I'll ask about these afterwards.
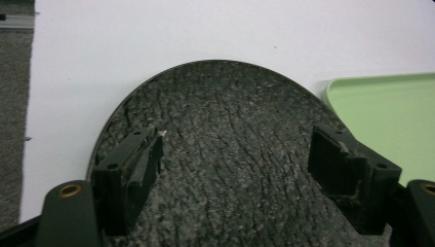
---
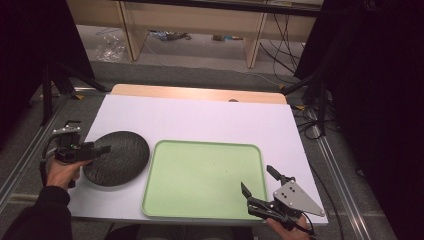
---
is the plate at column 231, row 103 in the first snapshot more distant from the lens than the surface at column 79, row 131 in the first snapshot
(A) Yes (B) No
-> (A) Yes
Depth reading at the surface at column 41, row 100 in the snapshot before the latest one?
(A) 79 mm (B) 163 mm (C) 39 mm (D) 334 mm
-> (B) 163 mm
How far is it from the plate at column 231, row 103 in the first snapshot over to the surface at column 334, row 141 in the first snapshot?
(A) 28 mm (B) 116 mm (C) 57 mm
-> (B) 116 mm
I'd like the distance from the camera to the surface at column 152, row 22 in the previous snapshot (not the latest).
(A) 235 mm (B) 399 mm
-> (A) 235 mm
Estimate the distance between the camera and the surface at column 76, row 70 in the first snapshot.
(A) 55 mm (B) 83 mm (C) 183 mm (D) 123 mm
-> (C) 183 mm
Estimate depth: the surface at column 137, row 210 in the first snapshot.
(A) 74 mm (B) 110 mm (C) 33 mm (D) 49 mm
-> (A) 74 mm
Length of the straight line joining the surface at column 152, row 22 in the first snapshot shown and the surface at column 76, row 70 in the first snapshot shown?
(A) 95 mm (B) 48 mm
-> (A) 95 mm
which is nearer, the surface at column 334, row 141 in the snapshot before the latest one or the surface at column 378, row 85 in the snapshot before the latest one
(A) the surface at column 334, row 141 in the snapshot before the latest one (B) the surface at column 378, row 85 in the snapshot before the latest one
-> (A) the surface at column 334, row 141 in the snapshot before the latest one
